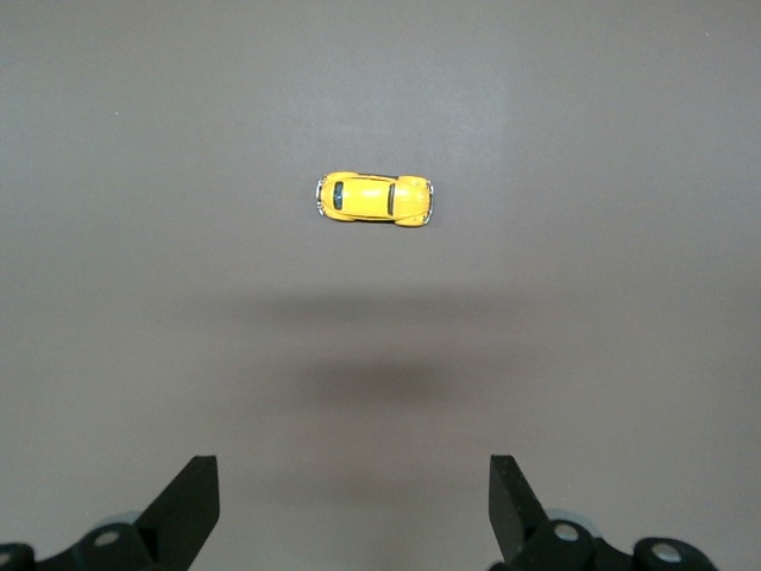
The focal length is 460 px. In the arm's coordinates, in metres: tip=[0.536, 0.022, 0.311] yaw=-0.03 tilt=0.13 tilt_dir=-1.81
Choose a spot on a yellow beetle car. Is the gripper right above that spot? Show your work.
Yellow beetle car: at (350, 196)
Spot straight below the gripper: (382, 285)
Error right in the picture ≈ -0.028 m
Error up in the picture ≈ 0.090 m
Picture right, in the arm's axes = (cos(yaw), sin(yaw)) = (cos(-0.03), sin(-0.03)) = (1.000, -0.030)
Picture up, in the arm's axes = (-sin(yaw), cos(yaw)) = (0.030, 1.000)
Move = error right * picture right + error up * picture up = -0.028 * (1.000, -0.030) + 0.090 * (0.030, 1.000) = (-0.025, 0.091) m
New position = tip + move = (0.536, 0.022) + (-0.025, 0.091) = (0.511, 0.113) m
Distance to move = sqrt((-0.025)^2 + 0.091^2) = 0.094 m
Lined up (within 0.02 m)? 0.094 >= 0.02, so no
